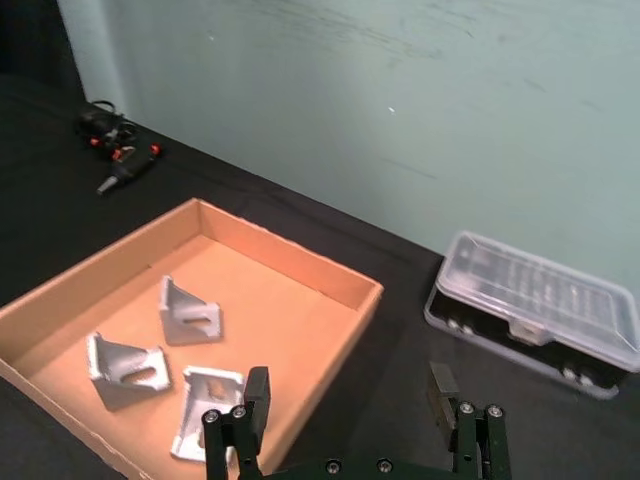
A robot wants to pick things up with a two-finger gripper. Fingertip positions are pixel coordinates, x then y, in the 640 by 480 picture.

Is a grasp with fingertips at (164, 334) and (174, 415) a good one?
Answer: No

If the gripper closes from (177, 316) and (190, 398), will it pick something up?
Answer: No

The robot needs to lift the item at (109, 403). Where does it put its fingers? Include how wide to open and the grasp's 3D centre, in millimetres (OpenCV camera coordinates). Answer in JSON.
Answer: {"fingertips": [[123, 334], [126, 419]], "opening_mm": 66, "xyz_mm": [-128, 88, 258]}

